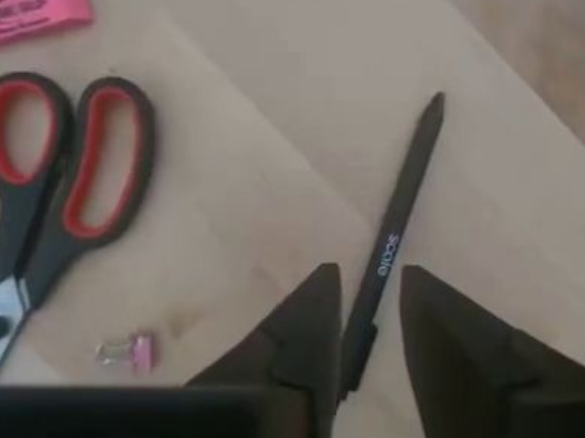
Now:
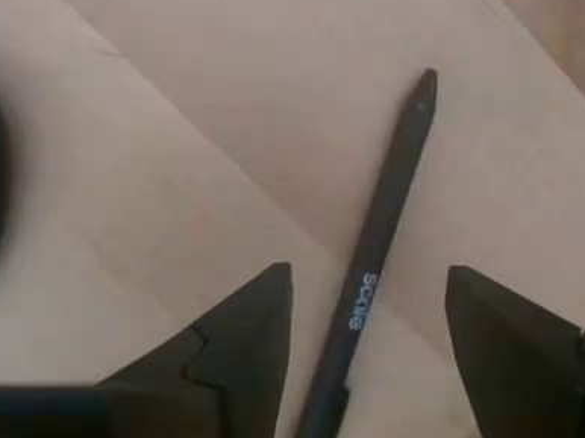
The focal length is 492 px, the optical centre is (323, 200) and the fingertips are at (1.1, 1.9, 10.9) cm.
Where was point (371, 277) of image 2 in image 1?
[395, 237]
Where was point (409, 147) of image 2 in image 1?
[424, 146]
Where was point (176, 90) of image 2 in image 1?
[266, 105]
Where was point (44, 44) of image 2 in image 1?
[184, 74]
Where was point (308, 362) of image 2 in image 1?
[348, 300]
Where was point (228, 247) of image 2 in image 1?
[293, 213]
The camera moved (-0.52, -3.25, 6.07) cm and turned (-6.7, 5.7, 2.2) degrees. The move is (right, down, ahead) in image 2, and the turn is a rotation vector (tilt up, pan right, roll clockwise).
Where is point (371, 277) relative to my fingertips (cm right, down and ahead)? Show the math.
Same point in image 1: (395, 237)
Lens distortion: small
With the camera's turn undone = (395, 237) rotated by (6.7, -5.7, -2.2) degrees = (346, 177)
Shift in y = 177 − 277 = -100 px
Pixels from centre = 177 − 200 = -23 px
Depth = (focal length × move down − pixels from centre × move ahead) / shift = (492 × (-3.25) − (-23) × 6.07) / (-100) = (-1599 − (-139.61)) / (-100) = -1459.39 / (-100) = 14.6 cm
Right of the camera = (x − centre x) × depth / focal length = (371 − 323) × 14.6 / 492 = 1.4 cm
Down from the camera = (y − centre y) × depth / focal length = (277 − 200) × 14.6 / 492 = 2.3 cm
Offset = (right, down, depth) − fingertips = (1.4, 2.3, 14.6) − (1.1, 1.9, 10.9) = (0.3, 0.4, 3.7) cm
Between the fingers? no
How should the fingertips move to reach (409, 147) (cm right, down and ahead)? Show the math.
Same point in image 1: (424, 146)
Lens distortion: small
With the camera's turn undone = (424, 146) rotated by (6.7, -5.7, -2.2) degrees = (372, 85)
Shift in y = 85 − 147 = -62 px
Pixels from centre = 85 − 200 = -115 px
Depth = (focal length × move down − pixels from centre × move ahead) / shift = (492 × (-3.25) − (-115) × 6.07) / (-62) = (-1599 − (-698.05)) / (-62) = -900.95 / (-62) = 14.5 cm
Right of the camera = (x − centre x) × depth / focal length = (409 − 323) × 14.5 / 492 = 2.5 cm
Down from the camera = (y − centre y) × depth / focal length = (147 − 200) × 14.5 / 492 = -1.6 cm
Offset = (right, down, depth) − fingertips = (2.5, -1.6, 14.5) − (1.1, 1.9, 10.9) = (1.4, -3.5, 3.6) cm
Between the fingers? no
